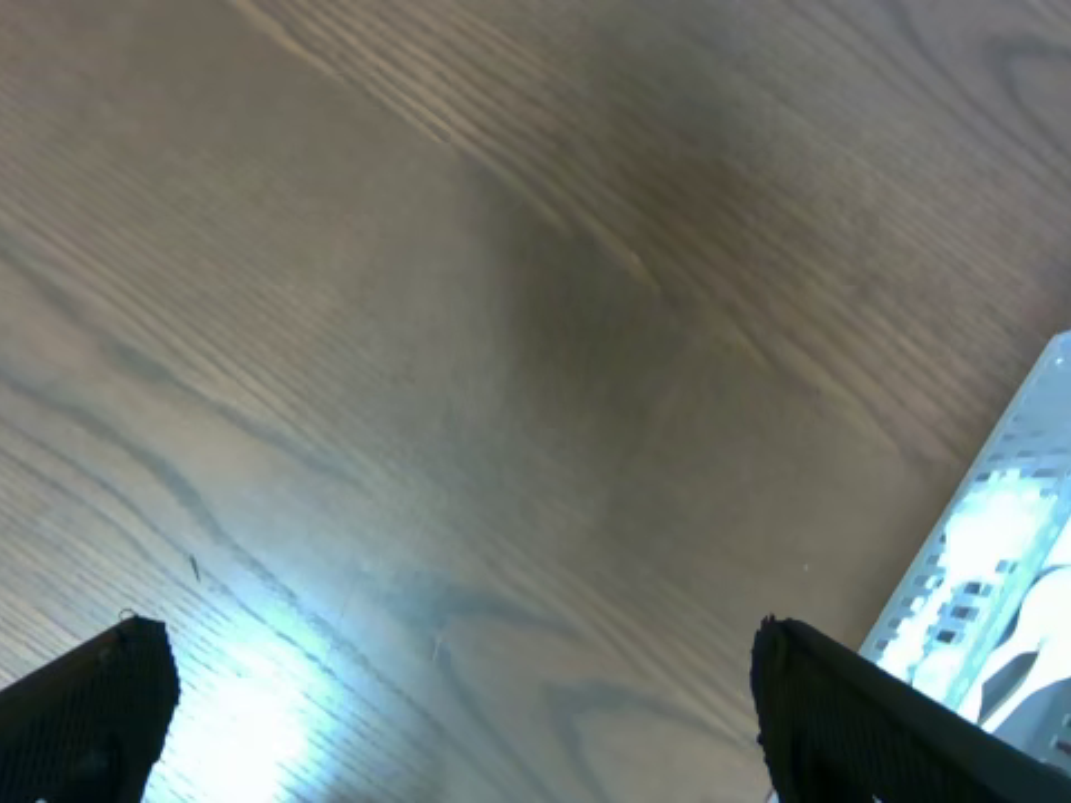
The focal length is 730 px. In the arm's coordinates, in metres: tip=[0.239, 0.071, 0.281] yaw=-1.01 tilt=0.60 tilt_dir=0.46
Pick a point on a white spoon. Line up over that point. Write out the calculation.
White spoon: at (1067, 647)
Where the gripper would land: (415, 542)
Gap right in the picture ≈ 0.342 m
Gap up in the picture ≈ -0.053 m
Picture right, in the arm's axes = (cos(yaw), sin(yaw)) = (cos(-1.01), sin(-1.01)) = (0.532, -0.847)
Picture up, in the arm's axes = (-sin(yaw), cos(yaw)) = (0.847, 0.532)
Move = gap right * picture right + gap up * picture up = 0.342 * (0.532, -0.847) + (-0.053) * (0.847, 0.532) = (0.137, -0.318) m
Goal = tip + move = (0.239, 0.071) + (0.137, -0.318) = (0.376, -0.247) m
Distance to move = sqrt(0.137^2 + (-0.318)^2) = 0.346 m
Already lined up (within 0.02 m)? 0.346 >= 0.02, so no
